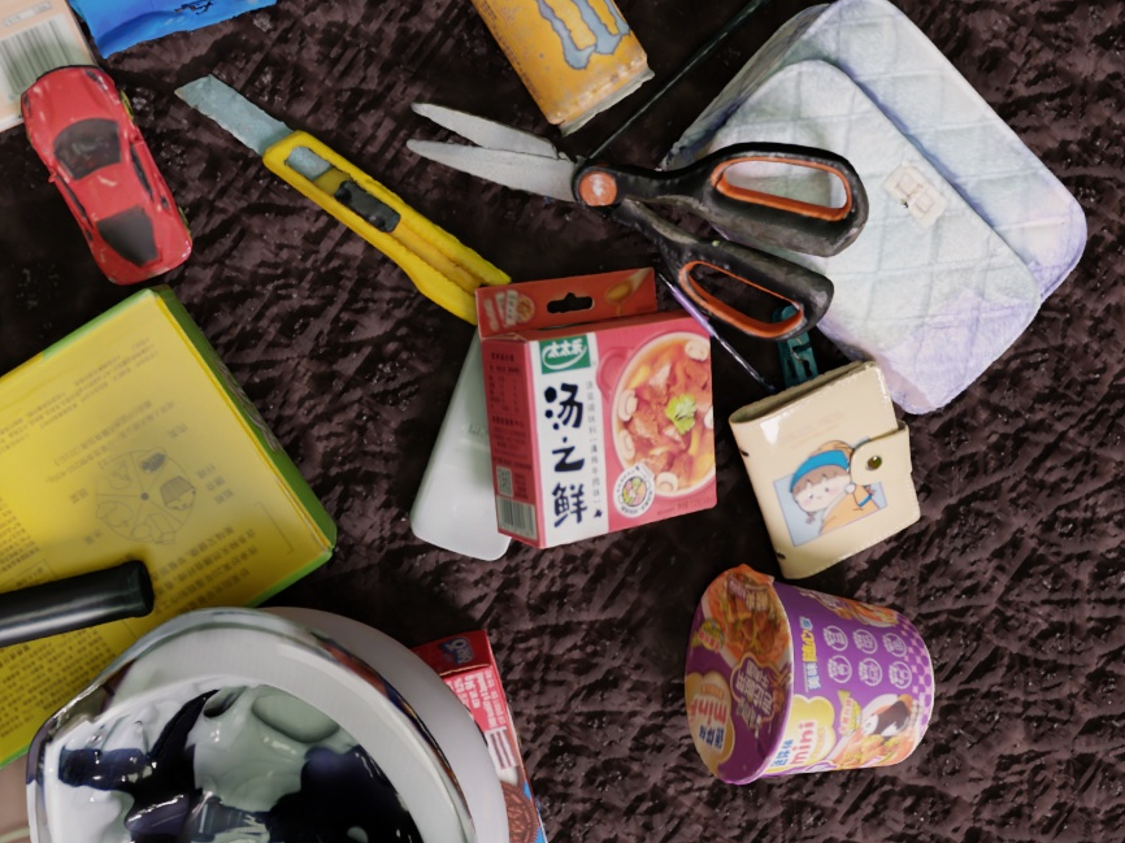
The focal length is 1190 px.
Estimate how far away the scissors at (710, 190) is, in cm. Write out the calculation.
Edges: (410, 150), (868, 202)
Real size across the view ≈ 22.8 cm
Size in the image = √((868 − 410)² + (202 − 150)²) = 461 px
Depth = focal length × real size ÷ size in the image = 1190 × 22.8 ÷ 461 = 58.9 cm
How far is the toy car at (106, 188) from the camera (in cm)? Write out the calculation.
Edges: (51, 70), (160, 275)
Real size across the view ≈ 11.2 cm
Size in the image = √((160 − 51)² + (275 − 70)²) = 232 px
Depth = focal length × real size ÷ size in the image = 1190 × 11.2 ÷ 232 = 57.4 cm
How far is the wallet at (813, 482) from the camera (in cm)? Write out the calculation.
Edges: (802, 382), (863, 550)
Real size across the view ≈ 9.5 cm
Size in the image = √((863 − 802)² + (550 − 382)²) = 179 px
Depth = focal length × real size ÷ size in the image = 1190 × 9.5 ÷ 179 = 63.2 cm
